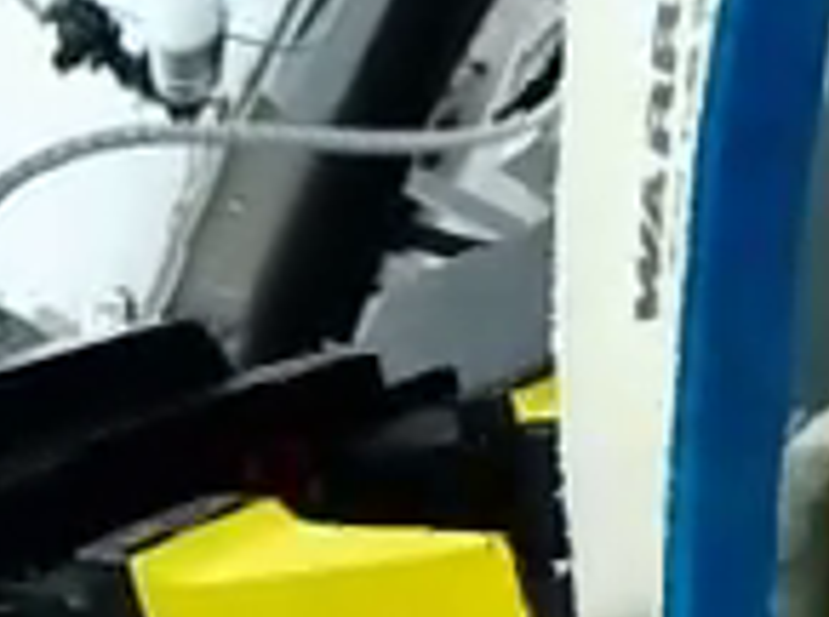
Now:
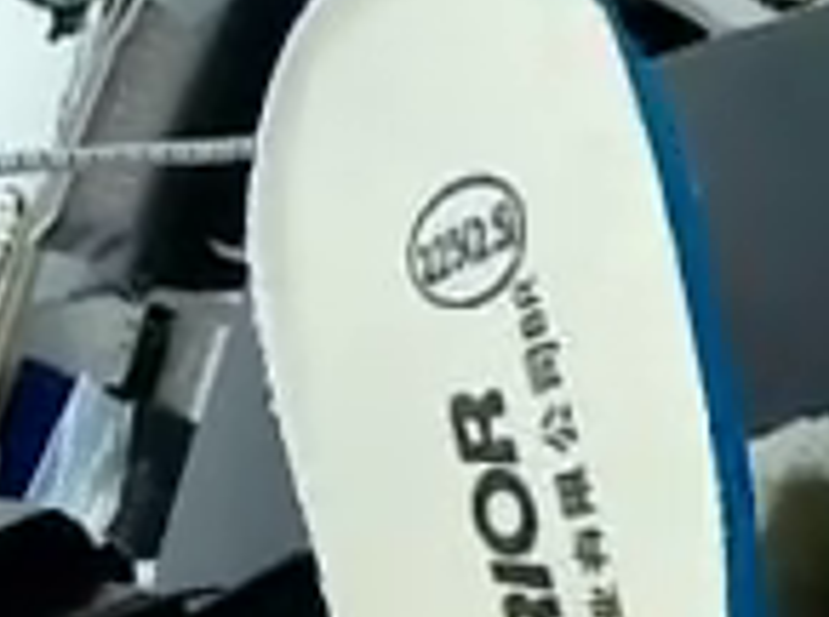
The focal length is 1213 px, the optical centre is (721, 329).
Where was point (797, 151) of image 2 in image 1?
out of view
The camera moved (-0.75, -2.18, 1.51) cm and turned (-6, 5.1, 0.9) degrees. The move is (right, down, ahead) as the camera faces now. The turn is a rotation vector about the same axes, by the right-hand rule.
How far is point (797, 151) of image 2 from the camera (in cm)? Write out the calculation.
Same point in image 1: out of view, so can't triangulate
Depth by eye ≈ 25.2 cm
